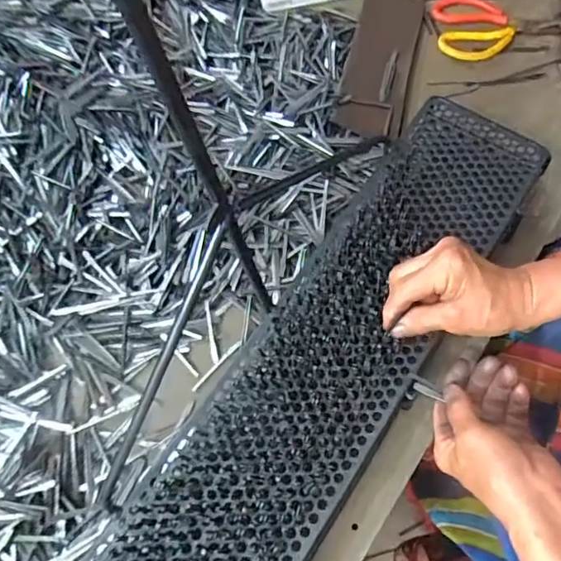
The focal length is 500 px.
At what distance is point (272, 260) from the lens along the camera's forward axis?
561mm

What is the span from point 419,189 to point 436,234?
0.179 feet

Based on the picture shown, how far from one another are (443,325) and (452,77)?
0.423m

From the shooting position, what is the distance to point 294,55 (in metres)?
0.687

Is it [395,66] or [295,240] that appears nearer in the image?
[295,240]

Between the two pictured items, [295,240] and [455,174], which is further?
[295,240]

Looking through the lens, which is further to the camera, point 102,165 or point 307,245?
point 102,165

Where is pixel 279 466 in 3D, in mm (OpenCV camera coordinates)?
(2, 152, 403)

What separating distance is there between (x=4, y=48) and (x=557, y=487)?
0.840 m

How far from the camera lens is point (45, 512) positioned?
476 mm

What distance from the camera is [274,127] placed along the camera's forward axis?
0.620 meters

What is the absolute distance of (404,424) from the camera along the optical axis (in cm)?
46.7

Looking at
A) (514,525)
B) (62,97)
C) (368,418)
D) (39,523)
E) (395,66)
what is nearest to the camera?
(514,525)

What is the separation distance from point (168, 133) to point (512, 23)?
1.586 feet

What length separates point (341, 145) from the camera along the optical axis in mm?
607

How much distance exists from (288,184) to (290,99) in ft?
0.425

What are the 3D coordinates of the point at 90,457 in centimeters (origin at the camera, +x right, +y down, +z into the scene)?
(-17.5, 17.1, 50.4)

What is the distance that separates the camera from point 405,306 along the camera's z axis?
377 millimetres

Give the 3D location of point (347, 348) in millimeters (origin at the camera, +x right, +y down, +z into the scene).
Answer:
(63, 62, 438)

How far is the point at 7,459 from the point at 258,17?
0.635m

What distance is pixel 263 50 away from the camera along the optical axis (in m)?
0.705

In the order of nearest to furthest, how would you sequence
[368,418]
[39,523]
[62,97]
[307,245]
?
[368,418]
[39,523]
[307,245]
[62,97]

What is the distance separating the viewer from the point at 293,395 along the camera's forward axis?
0.426 meters
